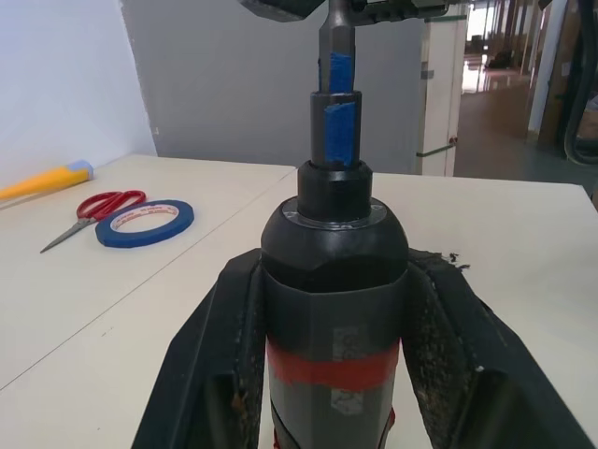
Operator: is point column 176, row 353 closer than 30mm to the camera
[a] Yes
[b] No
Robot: b
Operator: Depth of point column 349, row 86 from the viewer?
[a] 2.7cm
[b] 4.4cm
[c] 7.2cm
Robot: c
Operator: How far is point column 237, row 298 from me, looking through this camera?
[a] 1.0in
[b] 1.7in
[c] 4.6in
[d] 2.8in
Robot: d
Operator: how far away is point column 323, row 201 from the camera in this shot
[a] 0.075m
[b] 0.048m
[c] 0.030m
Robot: a
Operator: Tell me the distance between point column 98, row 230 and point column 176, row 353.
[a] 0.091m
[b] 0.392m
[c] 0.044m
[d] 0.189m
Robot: b
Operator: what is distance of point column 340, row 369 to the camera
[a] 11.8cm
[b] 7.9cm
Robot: b
